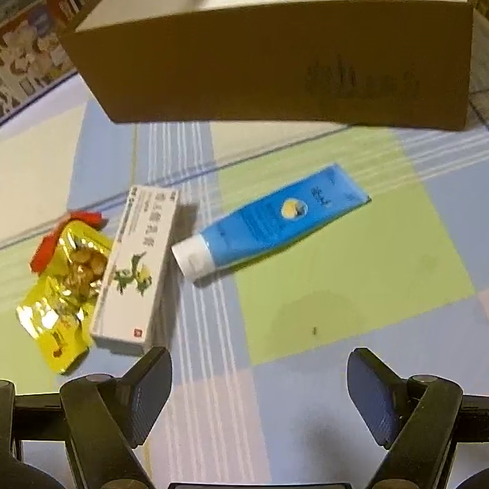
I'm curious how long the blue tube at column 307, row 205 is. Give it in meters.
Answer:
0.142 meters
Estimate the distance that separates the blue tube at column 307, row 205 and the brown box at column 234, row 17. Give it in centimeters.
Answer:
14.6 centimeters
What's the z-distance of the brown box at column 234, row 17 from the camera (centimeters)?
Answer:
30.2 centimeters
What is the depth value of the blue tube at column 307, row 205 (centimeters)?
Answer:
33.4 centimeters
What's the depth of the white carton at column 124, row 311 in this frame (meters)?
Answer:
0.293 meters
